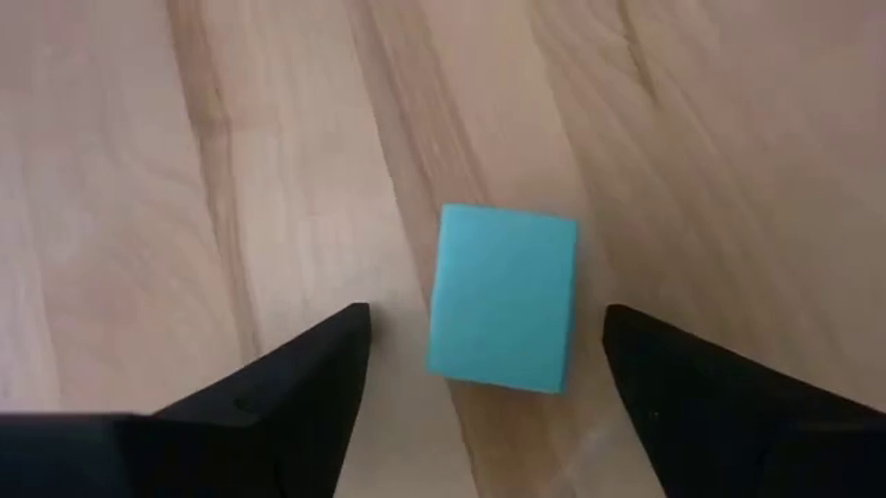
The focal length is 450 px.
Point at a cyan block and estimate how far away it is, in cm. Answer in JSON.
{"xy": [501, 293], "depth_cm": 9.3}
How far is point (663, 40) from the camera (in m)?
0.116
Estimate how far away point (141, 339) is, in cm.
11.0
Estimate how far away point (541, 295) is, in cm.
9.2
